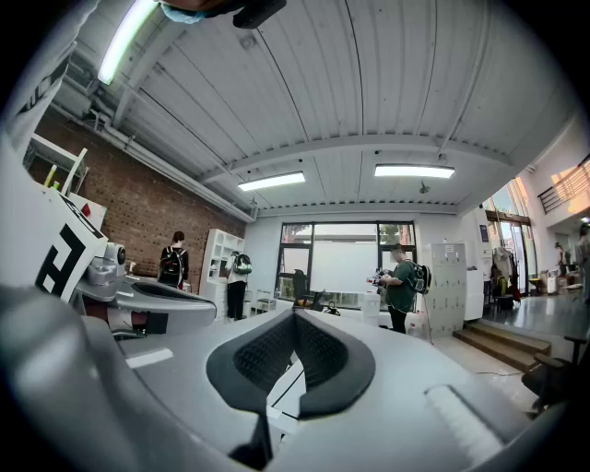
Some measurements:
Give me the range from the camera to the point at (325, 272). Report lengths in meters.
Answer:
about 3.402 m
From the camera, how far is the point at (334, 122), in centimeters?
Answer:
about 136.4 cm
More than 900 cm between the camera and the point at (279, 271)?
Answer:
no
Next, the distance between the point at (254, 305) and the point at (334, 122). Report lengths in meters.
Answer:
about 3.894 m
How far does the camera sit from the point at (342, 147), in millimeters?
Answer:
about 1516 mm
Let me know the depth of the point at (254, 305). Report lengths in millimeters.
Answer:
about 3237 mm
